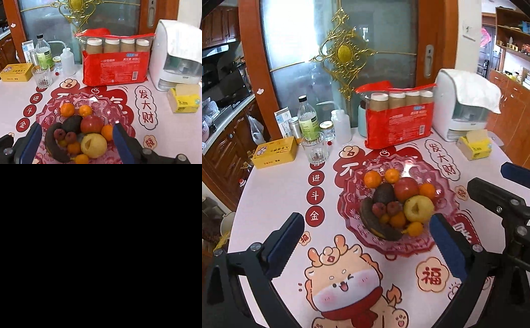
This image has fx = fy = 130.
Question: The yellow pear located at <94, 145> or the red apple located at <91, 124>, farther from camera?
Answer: red apple

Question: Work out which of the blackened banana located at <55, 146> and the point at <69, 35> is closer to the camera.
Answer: blackened banana located at <55, 146>

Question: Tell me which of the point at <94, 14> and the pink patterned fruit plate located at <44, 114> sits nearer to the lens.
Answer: pink patterned fruit plate located at <44, 114>

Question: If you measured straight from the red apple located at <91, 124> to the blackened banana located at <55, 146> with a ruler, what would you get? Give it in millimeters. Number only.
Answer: 116

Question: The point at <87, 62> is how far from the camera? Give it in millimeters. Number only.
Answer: 485

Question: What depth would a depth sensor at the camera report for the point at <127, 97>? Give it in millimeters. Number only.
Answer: 517

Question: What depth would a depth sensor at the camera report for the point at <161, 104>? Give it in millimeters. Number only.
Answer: 492

